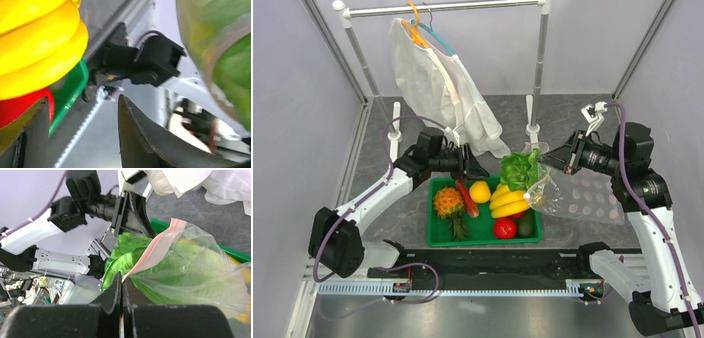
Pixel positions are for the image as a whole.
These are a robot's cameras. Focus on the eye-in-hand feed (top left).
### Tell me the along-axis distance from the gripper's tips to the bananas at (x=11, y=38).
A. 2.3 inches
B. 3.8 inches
B

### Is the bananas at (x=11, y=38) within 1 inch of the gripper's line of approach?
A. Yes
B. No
B

